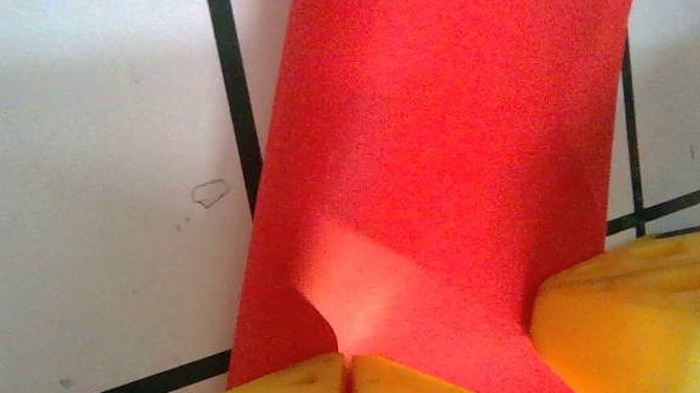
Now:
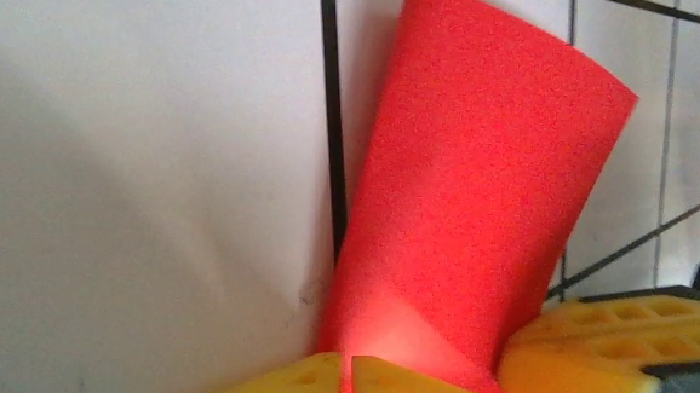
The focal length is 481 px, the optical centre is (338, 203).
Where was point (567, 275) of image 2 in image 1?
[647, 202]
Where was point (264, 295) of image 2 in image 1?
[143, 193]
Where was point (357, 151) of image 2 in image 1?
[258, 30]
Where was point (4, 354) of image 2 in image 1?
out of view
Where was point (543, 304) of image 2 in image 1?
[605, 238]
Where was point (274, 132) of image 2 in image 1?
[132, 6]
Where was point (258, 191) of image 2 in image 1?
[119, 74]
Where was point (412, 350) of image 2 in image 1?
[369, 274]
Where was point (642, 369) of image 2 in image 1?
out of view
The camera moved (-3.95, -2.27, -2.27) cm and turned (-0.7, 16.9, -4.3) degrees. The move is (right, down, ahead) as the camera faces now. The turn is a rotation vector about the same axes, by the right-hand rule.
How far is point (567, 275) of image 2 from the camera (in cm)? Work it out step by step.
Same point in image 1: (647, 202)
Lens distortion: small
Without the rotation = (647, 202) rotated by (0.7, -16.9, 4.3) degrees = (474, 212)
Disparity in x = 474 - 567 = -93 px
Pixels from centre = 474 - 338 = 136 px
Depth = (focal length * move right - pixels from centre * move ahead) / disparity = (481 * (-3.95) - 136 * (-2.27)) / (-93) = (-1899.95 - (-308.72)) / (-93) = -1591.23 / (-93) = 17.1 cm
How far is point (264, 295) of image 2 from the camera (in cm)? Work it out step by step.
Same point in image 1: (143, 193)
Lens distortion: small
Without the rotation = (143, 193) rotated by (0.7, -16.9, 4.3) degrees = (-49, 161)
Disparity in x = -49 - 264 = -313 px
Pixels from centre = -49 - 338 = -387 px
Depth = (focal length * move right - pixels from centre * move ahead) / disparity = (481 * (-3.95) - (-387) * (-2.27)) / (-313) = (-1899.95 - 878.49) / (-313) = -2778.44 / (-313) = 8.9 cm
